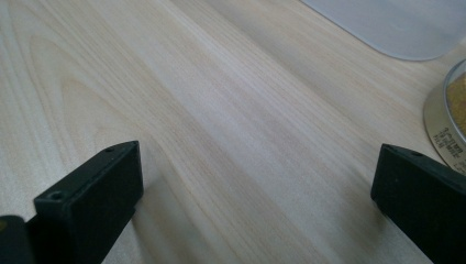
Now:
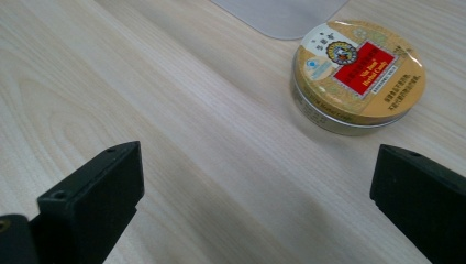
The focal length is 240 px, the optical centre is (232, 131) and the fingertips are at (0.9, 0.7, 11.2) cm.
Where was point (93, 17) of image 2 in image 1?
[158, 9]
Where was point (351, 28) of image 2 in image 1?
out of view
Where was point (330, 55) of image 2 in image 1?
out of view
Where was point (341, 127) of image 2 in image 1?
out of view
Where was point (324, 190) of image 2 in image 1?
out of view
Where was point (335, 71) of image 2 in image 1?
out of view
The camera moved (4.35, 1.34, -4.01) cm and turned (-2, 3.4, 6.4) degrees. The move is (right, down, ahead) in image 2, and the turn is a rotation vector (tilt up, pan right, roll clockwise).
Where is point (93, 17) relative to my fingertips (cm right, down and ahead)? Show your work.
In image 1: (158, 9)
Lens distortion: small
Corrected for the turn = (158, 9) rotated by (2, -3.4, -6.4) degrees = (126, 6)
Shift in x = 126 − 93 = 33 px
Pixels from centre = 126 − 232 = -106 px
Depth = (focal length × move right − pixels from centre × move ahead) / shift = (240 × 4.35 − (-106) × (-4.01)) / 33 = (1044 − 425.06) / 33 = 618.94 / 33 = 18.8 cm
Right of the camera ≈ -11.0 cm
Down from the camera ≈ -9.1 cm
Offset = (right, down, depth) − fingertips = (-11.0, -9.1, 18.8) − (0.9, 0.7, 11.2) = (-11.9, -9.8, 7.6) cm
Between the fingers? no
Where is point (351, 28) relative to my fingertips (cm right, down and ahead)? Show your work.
In image 1: out of view, so can't triangulate
Estimated depth ≈ 14.4 cm
Right of the camera = (x − centre x) × depth / focal length = (351 − 232) × 14.4 / 240 = 7.1 cm
Down from the camera = (y − centre y) × depth / focal length = (28 − 131) × 14.4 / 240 = -6.2 cm
Offset = (right, down, depth) − fingertips = (7.1, -6.2, 14.4) − (0.9, 0.7, 11.2) = (6.2, -6.9, 3.2) cm
Between the fingers? no
